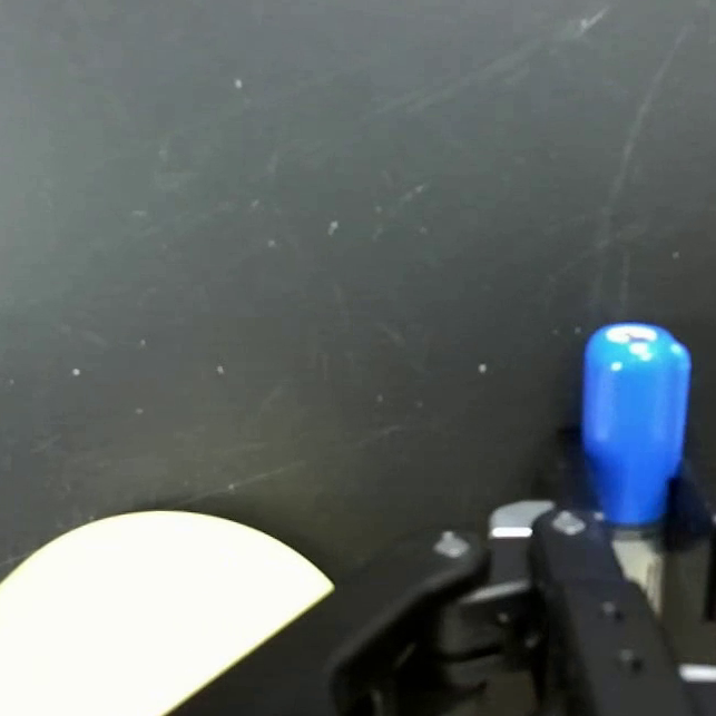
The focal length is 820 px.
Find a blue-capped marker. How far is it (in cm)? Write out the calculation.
Location: (638, 360)
Endpoints: (629, 523), (639, 324)
Apparent span = √((639 − 629)² + (523 − 324)²) = 199 px
Real span ≈ 3.8 cm
Distance from the camera = focal length × real span ÷ apparent span = 820 × 3.8 ÷ 199 = 15.7 cm
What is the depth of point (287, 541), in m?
0.181
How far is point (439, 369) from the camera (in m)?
0.167
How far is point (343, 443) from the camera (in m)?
0.173
